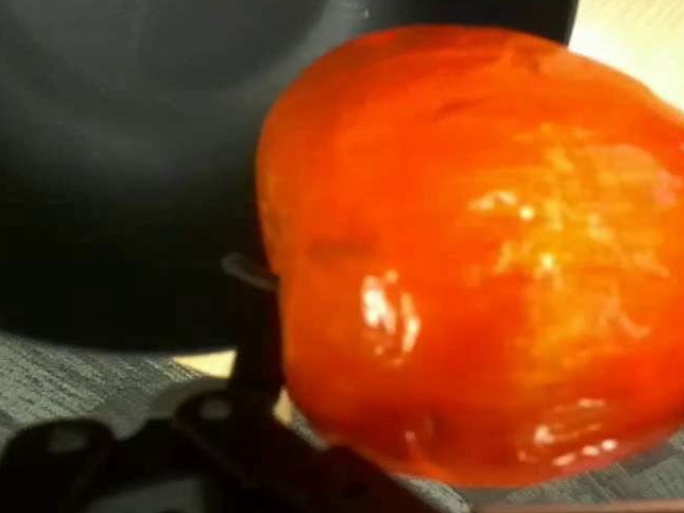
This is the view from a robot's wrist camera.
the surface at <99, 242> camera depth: 22 centimetres
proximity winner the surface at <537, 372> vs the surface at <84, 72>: The surface at <537, 372>
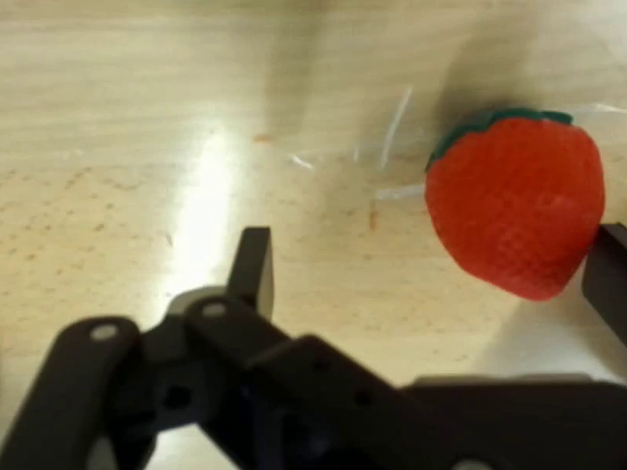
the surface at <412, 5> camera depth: 14 centimetres
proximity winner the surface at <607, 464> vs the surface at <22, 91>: The surface at <607, 464>
